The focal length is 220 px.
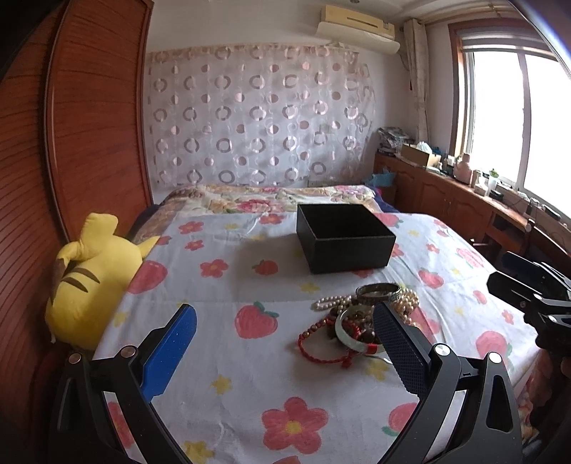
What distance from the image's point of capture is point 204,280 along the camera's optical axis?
28.8 cm

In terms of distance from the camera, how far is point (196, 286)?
0.278 m

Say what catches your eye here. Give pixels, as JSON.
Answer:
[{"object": "red bead bracelet", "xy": [321, 348]}, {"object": "wooden wardrobe", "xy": [89, 125]}, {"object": "empty black box", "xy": [343, 236]}, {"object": "yellow plush toy", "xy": [89, 275]}]

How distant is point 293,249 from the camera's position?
0.360m

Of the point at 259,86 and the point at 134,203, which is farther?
the point at 259,86

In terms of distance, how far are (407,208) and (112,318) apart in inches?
81.27

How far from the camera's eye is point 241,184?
213.0 centimetres

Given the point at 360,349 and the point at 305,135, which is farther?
the point at 305,135

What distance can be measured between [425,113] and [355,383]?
8.002ft

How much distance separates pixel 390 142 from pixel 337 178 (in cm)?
71.1

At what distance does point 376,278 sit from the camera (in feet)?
0.982

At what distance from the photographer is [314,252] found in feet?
0.941

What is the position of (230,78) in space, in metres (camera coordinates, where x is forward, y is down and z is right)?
(1.563, -1.518, -0.510)

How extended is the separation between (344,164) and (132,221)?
198.6 centimetres

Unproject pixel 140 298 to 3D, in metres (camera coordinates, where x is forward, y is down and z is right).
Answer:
(0.246, 0.075, -0.197)

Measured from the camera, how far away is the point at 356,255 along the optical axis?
297 millimetres

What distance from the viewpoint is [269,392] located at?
0.532 ft

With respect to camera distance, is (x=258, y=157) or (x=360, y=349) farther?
(x=258, y=157)
